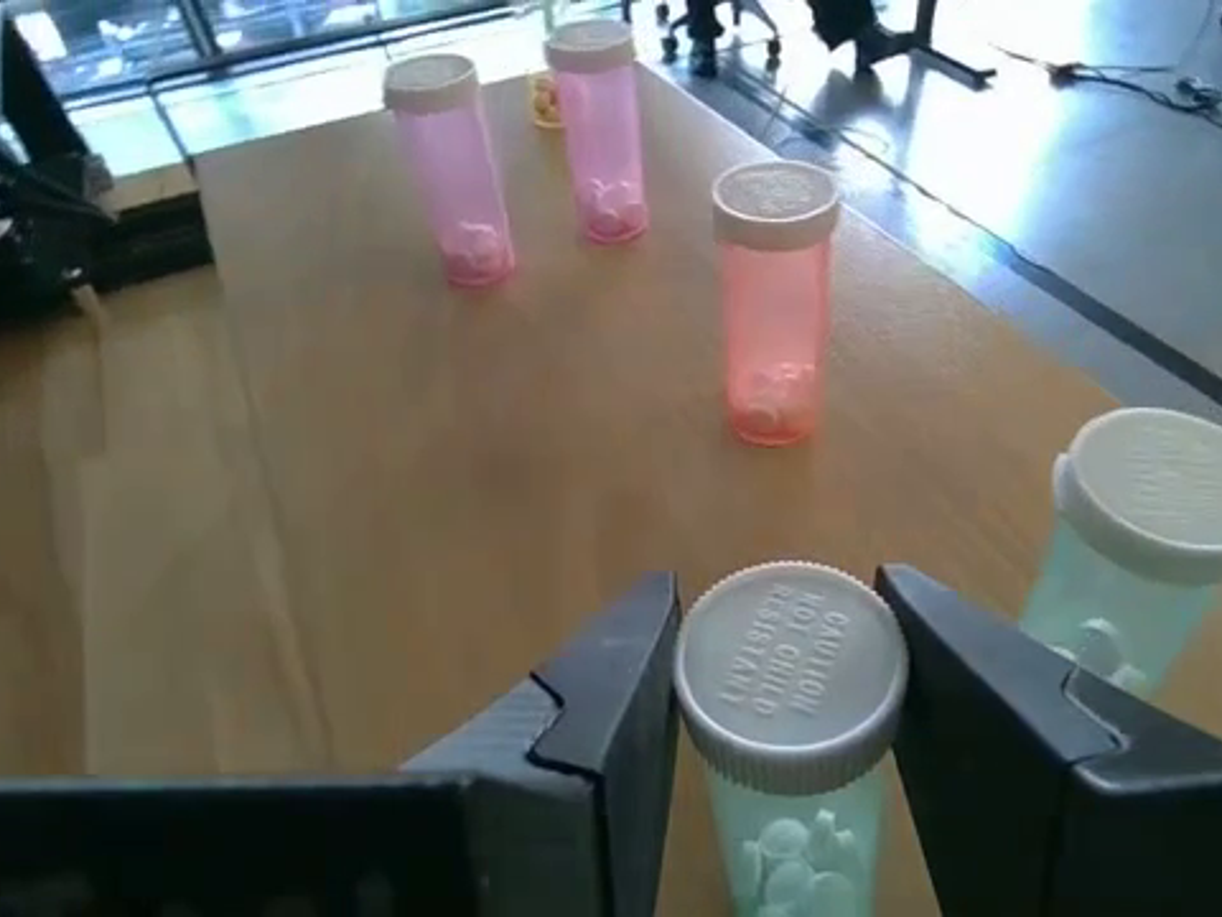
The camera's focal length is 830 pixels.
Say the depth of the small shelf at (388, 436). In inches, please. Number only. 8.3
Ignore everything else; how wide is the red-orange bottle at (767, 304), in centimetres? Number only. 2.2
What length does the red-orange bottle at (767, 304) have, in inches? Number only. 2.6
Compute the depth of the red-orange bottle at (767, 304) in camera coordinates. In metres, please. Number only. 0.174
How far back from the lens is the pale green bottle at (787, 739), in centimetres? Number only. 8.2
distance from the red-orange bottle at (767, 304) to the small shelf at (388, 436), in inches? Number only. 4.1
